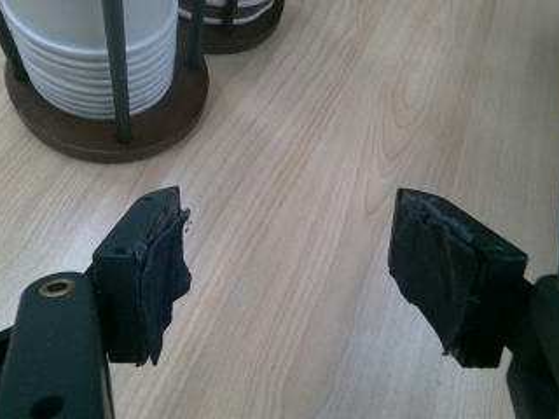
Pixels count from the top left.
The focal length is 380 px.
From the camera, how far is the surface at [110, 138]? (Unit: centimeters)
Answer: 18.7
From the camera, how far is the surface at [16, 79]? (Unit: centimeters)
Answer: 18.4
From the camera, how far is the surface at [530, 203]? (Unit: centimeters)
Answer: 26.8
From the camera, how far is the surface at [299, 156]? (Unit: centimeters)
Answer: 23.0
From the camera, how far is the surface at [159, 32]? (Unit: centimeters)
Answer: 16.6
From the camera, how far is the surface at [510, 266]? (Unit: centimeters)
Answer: 7.3
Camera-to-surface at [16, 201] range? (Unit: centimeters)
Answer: 17.2
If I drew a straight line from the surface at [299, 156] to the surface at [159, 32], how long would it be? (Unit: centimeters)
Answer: 10.4
